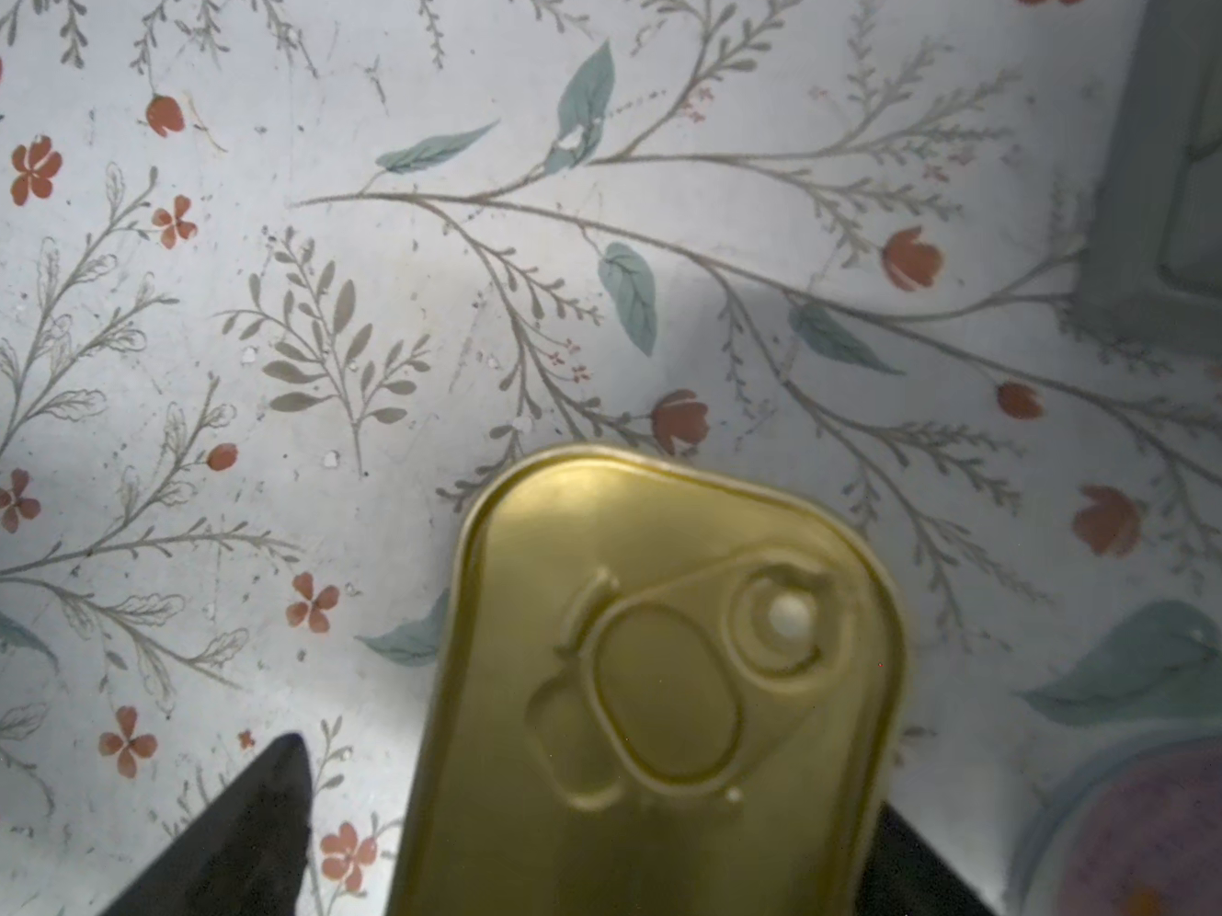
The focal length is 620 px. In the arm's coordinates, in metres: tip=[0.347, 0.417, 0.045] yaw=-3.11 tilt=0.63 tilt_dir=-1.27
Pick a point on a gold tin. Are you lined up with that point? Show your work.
Gold tin: pixel (654, 692)
Spot straight below the gripper: (542, 770)
Error right in the picture ~ 0.017 m
Error up in the picture ~ 0.015 m
Picture right, in the arm's axes = (cos(yaw), sin(yaw)) = (cos(-3.11), sin(-3.11)) = (-1.000, -0.032)
Picture up, in the arm's axes = (-sin(yaw), cos(yaw)) = (0.032, -1.000)
Move = error right * picture right + error up * picture up = 0.017 * (-1.000, -0.032) + 0.015 * (0.032, -1.000) = (-0.017, -0.016) m
Goal = tip + move = (0.347, 0.417) + (-0.017, -0.016) = (0.330, 0.401) m
Distance to move = sqrt((-0.017)**2 + (-0.016)**2) = 0.023 m
Lined up (within 0.02 m)? 0.023 >= 0.02, so no
